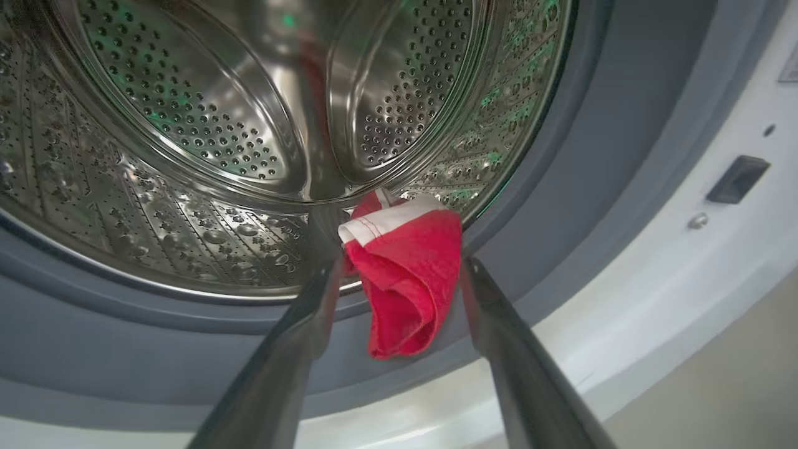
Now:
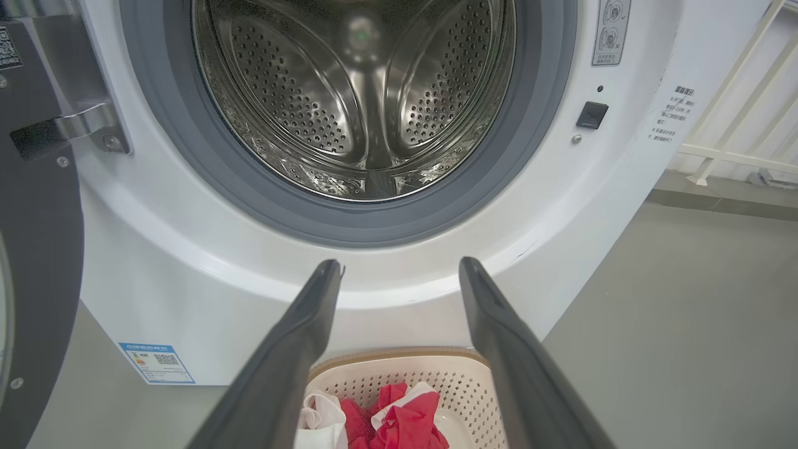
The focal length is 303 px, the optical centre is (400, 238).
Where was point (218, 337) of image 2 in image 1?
out of view
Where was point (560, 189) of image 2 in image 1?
[642, 300]
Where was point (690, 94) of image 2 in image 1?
out of view
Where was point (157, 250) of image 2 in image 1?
out of view
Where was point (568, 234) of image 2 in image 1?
[643, 363]
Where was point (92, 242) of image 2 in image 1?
out of view
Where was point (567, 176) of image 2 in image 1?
[658, 280]
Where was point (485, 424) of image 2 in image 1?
out of view
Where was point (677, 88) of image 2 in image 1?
out of view
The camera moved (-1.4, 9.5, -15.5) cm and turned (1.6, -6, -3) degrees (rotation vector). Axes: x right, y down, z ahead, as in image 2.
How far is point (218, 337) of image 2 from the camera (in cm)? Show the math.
In image 1: out of view, so can't triangulate
Depth by eye: about 37.6 cm
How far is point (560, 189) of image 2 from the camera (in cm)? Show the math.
In image 1: (642, 300)
Lens distortion: small
Corrected for the turn = (642, 300) rotated by (-1.6, 6, 3) degrees = (697, 330)
Disparity in y = 330 - 189 = 141 px
Pixels from centre = 330 - 238 = 92 px
Depth = (focal length * move down - pixels from centre * move ahead) / disparity = (303 * 9.5 - 92 * (-15.5)) / 141 = (2878.5 - (-1426)) / 141 = 4304.5 / 141 = 30.5 cm
